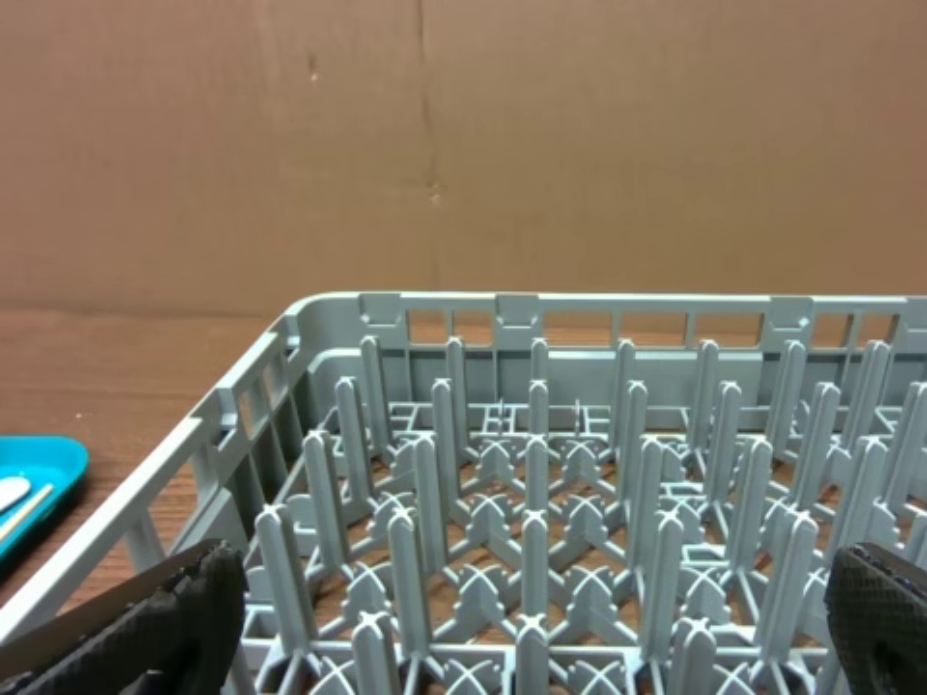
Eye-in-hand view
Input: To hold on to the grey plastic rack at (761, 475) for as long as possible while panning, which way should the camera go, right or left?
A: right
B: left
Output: A
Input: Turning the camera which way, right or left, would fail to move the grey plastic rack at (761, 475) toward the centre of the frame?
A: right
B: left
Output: B
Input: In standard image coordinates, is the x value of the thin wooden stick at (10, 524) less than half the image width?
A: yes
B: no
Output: A
